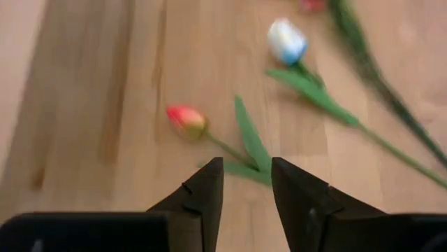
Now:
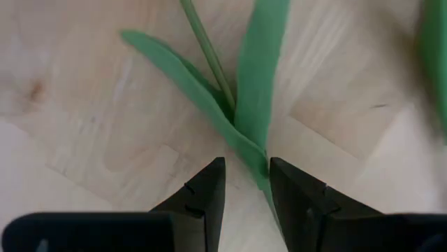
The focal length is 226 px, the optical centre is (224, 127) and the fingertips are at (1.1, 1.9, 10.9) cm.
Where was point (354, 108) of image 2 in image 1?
[305, 136]
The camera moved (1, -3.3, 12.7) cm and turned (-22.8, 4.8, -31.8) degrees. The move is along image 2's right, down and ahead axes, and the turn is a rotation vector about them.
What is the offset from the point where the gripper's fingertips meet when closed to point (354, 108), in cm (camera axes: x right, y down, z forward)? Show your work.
Same point in image 1: (305, 136)
Lens distortion: small
Without the rotation = (305, 136) rotated by (22.8, -4.8, 31.8) degrees = (294, 86)
Disparity in x = 294 - 354 = -60 px
Pixels from centre = 294 - 224 = 70 px
Depth = (focal length * move right - pixels from centre * move ahead) / disparity = (226 * 1 - 70 * 12.7) / (-60) = (226 - 889) / (-60) = -663 / (-60) = 11.1 cm
Right of the camera = (x - centre x) * depth / focal length = (354 - 224) * 11.1 / 226 = 6.4 cm
Down from the camera = (y - centre y) * depth / focal length = (108 - 127) * 11.1 / 226 = -0.9 cm
Offset = (right, down, depth) - fingertips = (6.4, -0.9, 11.1) - (1.1, 1.9, 10.9) = (5.3, -2.8, 0.2) cm
Would closing now pinch that exact spot? no
